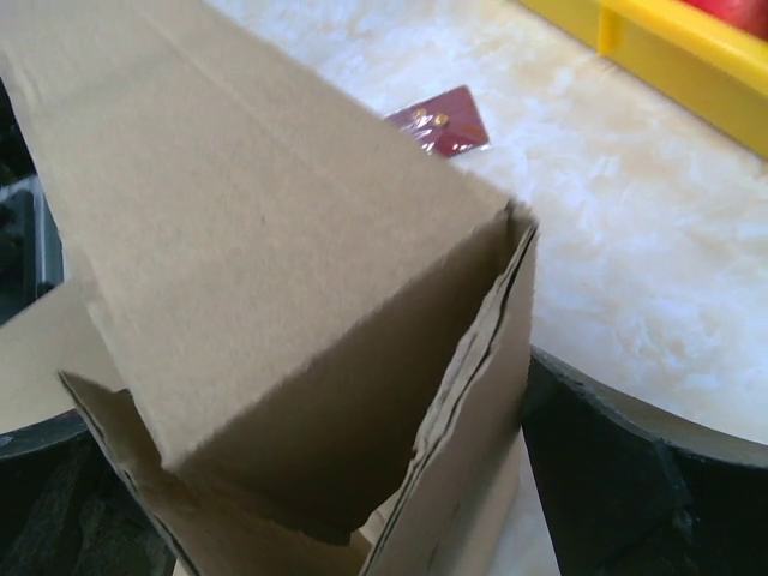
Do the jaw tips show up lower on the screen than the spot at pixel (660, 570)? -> no
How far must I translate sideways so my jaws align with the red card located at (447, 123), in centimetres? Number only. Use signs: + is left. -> -4.8
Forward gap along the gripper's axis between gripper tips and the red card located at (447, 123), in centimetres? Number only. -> 22.0
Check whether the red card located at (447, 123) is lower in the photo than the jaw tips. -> no
